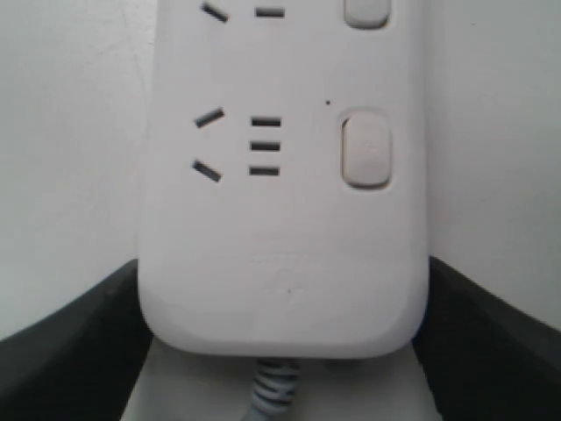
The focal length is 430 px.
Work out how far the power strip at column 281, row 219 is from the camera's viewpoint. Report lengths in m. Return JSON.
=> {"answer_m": 0.102}
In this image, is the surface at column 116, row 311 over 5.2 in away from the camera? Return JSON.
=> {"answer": false}
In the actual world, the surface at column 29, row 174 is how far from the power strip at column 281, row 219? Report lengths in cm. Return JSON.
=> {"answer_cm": 8.2}
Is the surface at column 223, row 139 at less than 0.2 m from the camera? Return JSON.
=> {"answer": true}
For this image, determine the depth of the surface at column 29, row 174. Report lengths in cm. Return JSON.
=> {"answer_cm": 13.1}
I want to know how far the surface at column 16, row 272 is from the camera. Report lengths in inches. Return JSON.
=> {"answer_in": 5.0}
